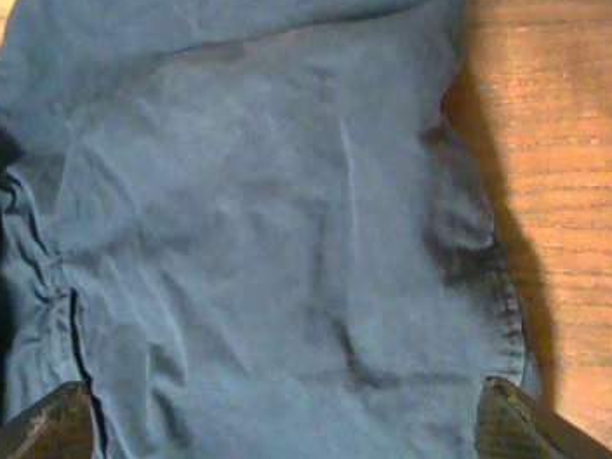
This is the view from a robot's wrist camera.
(1) Distance of the point at <63, 244> from the lens?
Solution: The camera is 0.312 metres from the point at <63, 244>.
(2) What's the depth to the point at <458, 286>?
Solution: Roughly 0.212 metres.
(3) Is the separation between the point at <89, 263> and the camera under 0.6 metres? Return a boolean.
Solution: True
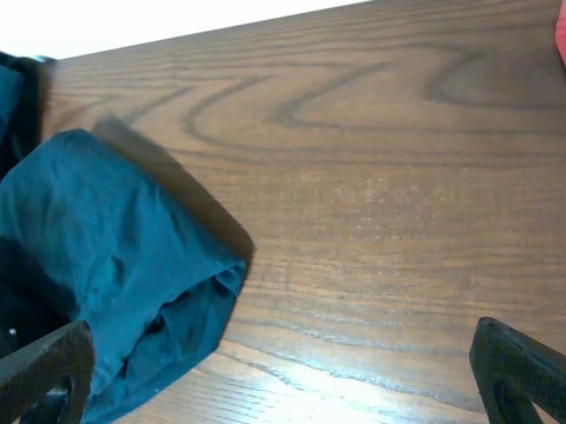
(4) Distance of the point at <40, 245> from the lens?
Solution: The camera is 0.357 metres from the point at <40, 245>.
(5) What's the depth to the point at <459, 124>?
Solution: Roughly 0.304 metres.
(6) Is the separation between the point at <493, 243> and the camera under 0.1 metres? Return a boolean.
Solution: False
